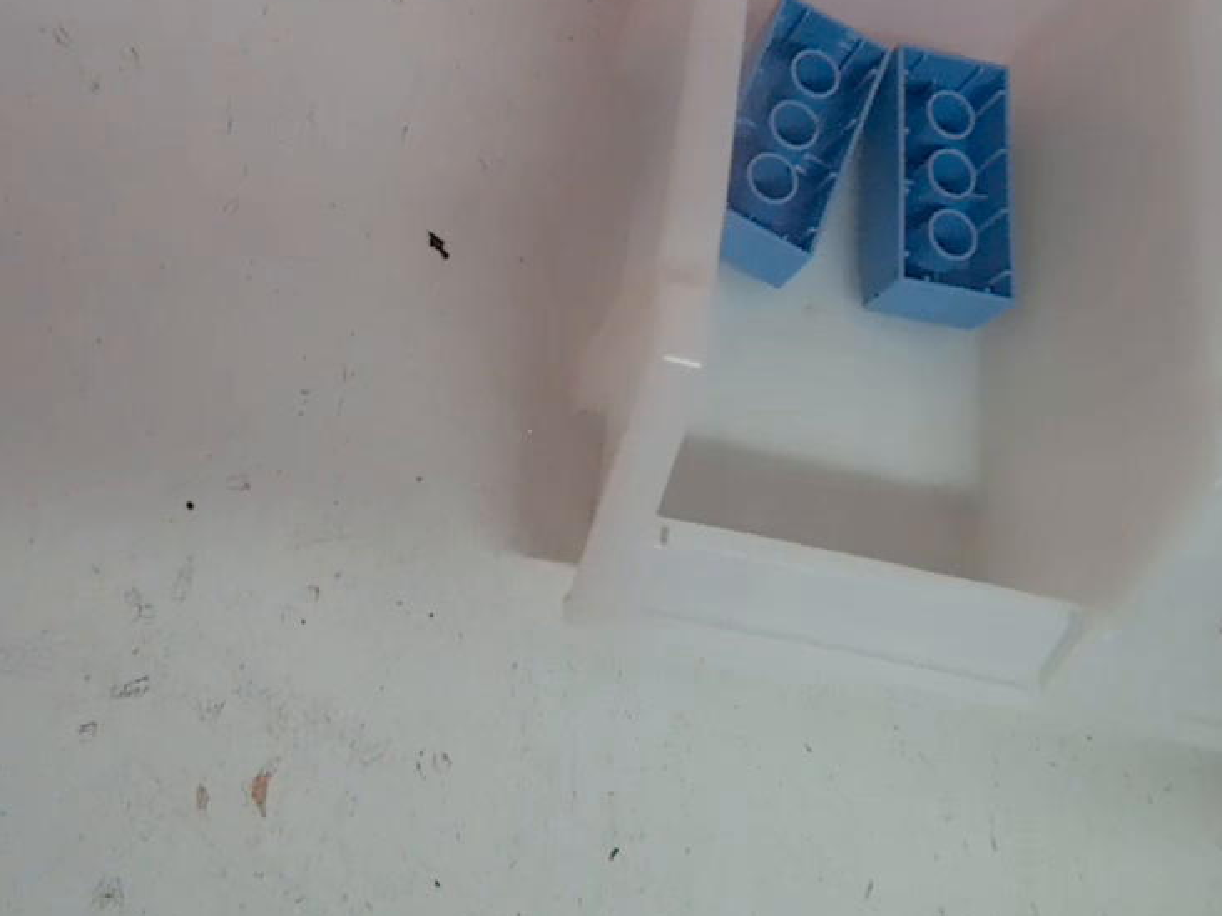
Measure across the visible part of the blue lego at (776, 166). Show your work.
Real span ≈ 7.1 cm
Opposite edges: (737, 266), (834, 21)
Apparent span = sqrt((834 - 737)^2 + (266 - 21)^2) = 264 px
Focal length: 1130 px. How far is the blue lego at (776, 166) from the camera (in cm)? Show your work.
Distance from the camera = focal length * real span / apparent span = 1130 * 7.1 / 264 = 30.4 cm
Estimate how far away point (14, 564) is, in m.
0.248
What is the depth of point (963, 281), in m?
0.292
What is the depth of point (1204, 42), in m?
0.244
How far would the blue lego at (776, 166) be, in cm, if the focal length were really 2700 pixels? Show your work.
Distance from the camera = focal length * real span / apparent span = 2700 * 7.1 / 264 = 72.6 cm
